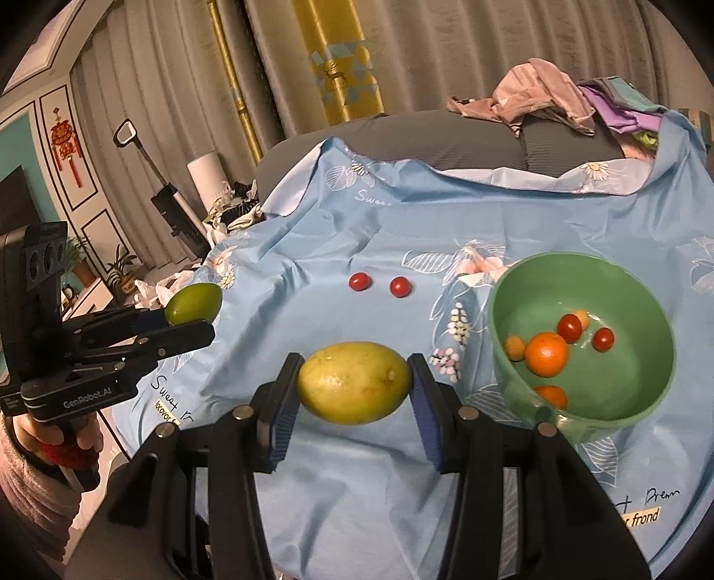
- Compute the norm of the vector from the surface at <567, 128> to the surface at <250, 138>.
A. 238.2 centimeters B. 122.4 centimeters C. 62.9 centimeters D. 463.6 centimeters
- B
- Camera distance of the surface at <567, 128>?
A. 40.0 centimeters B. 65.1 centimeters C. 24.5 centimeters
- A
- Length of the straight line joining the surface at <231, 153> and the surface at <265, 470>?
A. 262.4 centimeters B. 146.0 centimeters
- B
